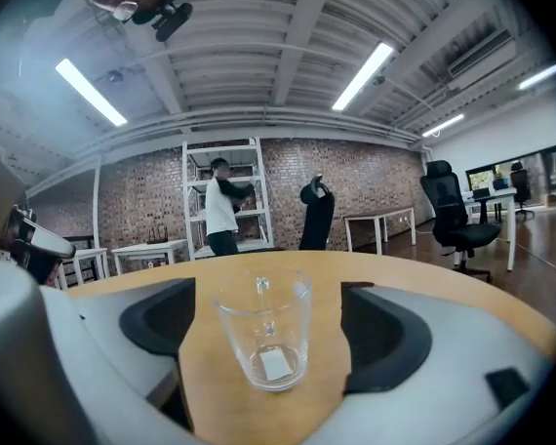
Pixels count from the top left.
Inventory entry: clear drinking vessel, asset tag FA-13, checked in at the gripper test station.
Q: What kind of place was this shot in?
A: It's an open indoor workspace with brick walls and an exposed ceiling.
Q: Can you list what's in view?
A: A clear cup on a round wooden table, two people, a white shelving rack, some tables, office chairs and ceiling lights.
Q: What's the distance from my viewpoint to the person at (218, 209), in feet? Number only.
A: 4.1
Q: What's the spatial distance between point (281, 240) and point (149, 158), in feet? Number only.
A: 8.9
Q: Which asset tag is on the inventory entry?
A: Asset tag FA-13
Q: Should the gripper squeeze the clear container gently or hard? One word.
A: Gently
